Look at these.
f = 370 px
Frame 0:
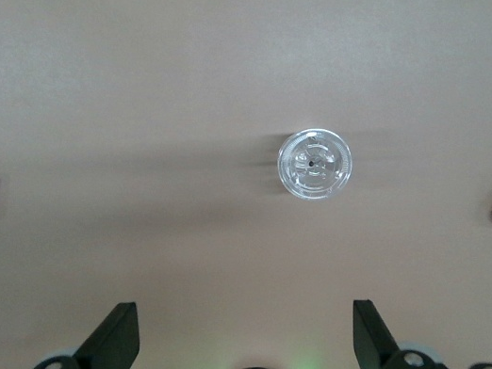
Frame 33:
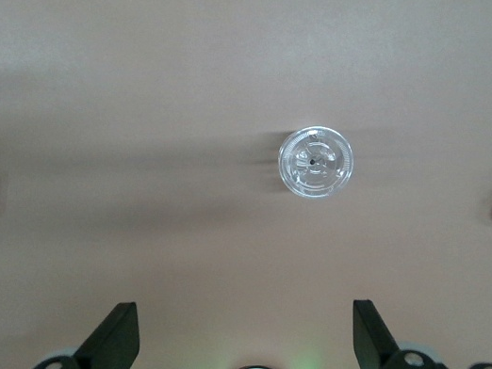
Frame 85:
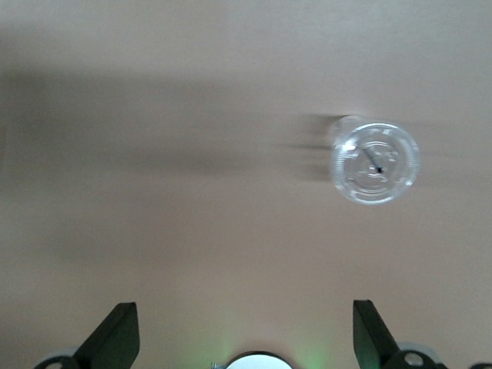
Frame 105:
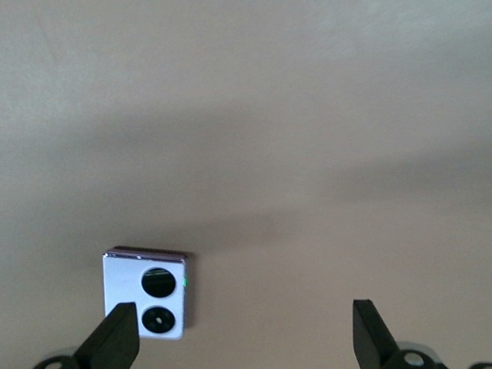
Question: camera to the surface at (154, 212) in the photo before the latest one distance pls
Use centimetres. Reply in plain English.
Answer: In camera coordinates, the surface at (154, 212) in the photo before the latest one has a depth of 60.6 cm.

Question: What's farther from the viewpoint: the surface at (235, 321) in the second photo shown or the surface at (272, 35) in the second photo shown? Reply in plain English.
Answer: Depth comparison of the surface at (235, 321) in the second photo shown and the surface at (272, 35) in the second photo shown: the farther is the surface at (235, 321) in the second photo shown.

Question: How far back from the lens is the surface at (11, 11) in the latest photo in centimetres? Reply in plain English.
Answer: The camera is separated from the surface at (11, 11) in the latest photo by 28.4 cm.

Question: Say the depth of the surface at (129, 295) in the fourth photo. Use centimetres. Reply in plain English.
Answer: From the lens, the surface at (129, 295) in the fourth photo is about 33.6 cm away.

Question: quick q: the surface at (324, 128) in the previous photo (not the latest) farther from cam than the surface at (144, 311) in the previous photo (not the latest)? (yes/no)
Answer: No.

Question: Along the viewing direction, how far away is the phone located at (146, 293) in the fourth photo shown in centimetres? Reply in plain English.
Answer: From where the picture was taken, the phone located at (146, 293) in the fourth photo shown is about 33.3 cm away.

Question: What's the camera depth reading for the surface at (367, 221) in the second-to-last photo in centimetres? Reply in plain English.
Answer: The surface at (367, 221) in the second-to-last photo lies at roughly 58.3 cm from the camera.

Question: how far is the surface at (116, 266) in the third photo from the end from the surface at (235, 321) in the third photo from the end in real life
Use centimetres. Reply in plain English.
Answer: From the surface at (235, 321) in the third photo from the end to the surface at (116, 266) in the third photo from the end it is 24.5 cm.

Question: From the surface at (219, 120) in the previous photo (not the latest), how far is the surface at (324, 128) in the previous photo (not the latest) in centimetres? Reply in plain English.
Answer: In the real scene, the surface at (219, 120) in the previous photo (not the latest) and the surface at (324, 128) in the previous photo (not the latest) are separated by 15.6 cm, point to point.

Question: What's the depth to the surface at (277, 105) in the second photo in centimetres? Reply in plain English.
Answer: The surface at (277, 105) in the second photo sits 59.7 cm from the camera.

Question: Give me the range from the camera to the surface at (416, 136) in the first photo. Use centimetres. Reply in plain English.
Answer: The z-distance from the camera to the surface at (416, 136) in the first photo is 59.6 cm.

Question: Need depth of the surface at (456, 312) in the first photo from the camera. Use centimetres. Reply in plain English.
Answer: The camera's distance to the surface at (456, 312) in the first photo comes out to 67.1 cm.

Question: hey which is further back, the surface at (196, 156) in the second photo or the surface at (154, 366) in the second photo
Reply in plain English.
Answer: Of the surface at (196, 156) in the second photo and the surface at (154, 366) in the second photo, the one with the larger depth is the surface at (154, 366) in the second photo.

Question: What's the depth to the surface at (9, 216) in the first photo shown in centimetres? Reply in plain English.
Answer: Measured from the camera, the surface at (9, 216) in the first photo shown is 68.4 cm away.

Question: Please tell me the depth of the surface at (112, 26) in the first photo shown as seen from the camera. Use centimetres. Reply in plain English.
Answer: Seen from the camera, the surface at (112, 26) in the first photo shown lies at a depth of 58.9 cm.

